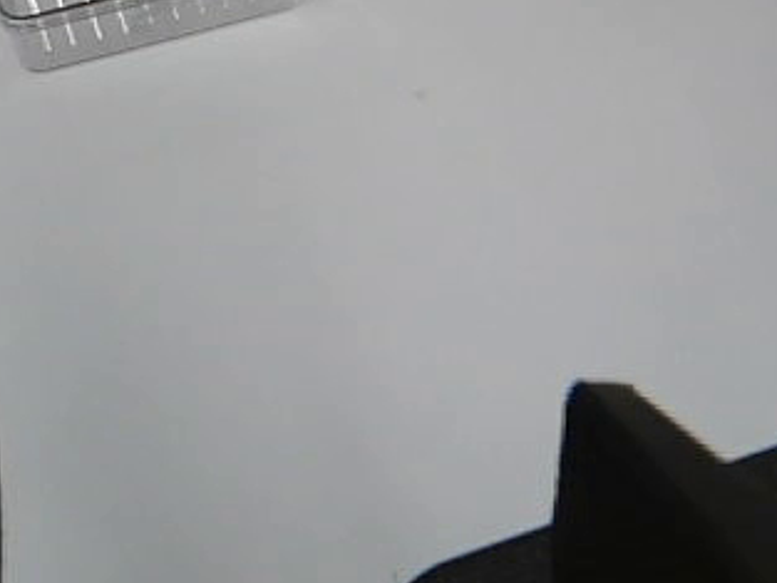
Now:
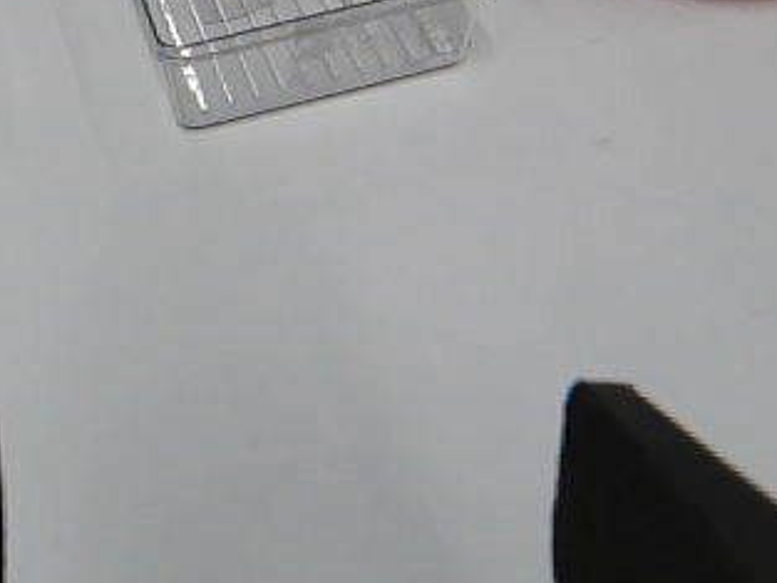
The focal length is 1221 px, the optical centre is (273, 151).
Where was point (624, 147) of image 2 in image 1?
[442, 103]
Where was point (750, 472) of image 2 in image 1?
[513, 423]
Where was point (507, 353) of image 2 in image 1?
[320, 312]
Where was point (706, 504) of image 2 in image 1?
on the gripper
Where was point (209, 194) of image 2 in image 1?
[54, 145]
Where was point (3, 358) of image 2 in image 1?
out of view
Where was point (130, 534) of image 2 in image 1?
out of view
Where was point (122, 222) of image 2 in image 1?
out of view
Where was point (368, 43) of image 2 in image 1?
out of view
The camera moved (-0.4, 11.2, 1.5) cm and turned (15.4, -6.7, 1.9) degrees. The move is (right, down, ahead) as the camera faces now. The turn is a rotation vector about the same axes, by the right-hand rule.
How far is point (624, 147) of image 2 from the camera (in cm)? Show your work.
In image 1: (442, 103)
Lens distortion: small
Without the rotation = (442, 103) rotated by (-15.4, 6.7, -1.9) degrees = (602, 431)
Shift in y = 431 − 147 = 284 px
Pixels from centre = 431 − 151 = 280 px
Depth = (focal length × move down − pixels from centre × move ahead) / shift = (1221 × 11.2 − 280 × 1.5) / 284 = (13675.2 − 420) / 284 = 13255.2 / 284 = 46.7 cm
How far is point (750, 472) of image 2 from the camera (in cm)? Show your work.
In image 1: (513, 423)
Lens distortion: small
Without the rotation = (513, 423) rotated by (-15.4, 6.7, -1.9) degrees = (717, 803)
Shift in y = 803 − 472 = 331 px
Pixels from centre = 803 − 151 = 652 px
Depth = (focal length × move down − pixels from centre × move ahead) / shift = (1221 × 11.2 − 652 × 1.5) / 331 = (13675.2 − 978) / 331 = 12697.2 / 331 = 38.4 cm
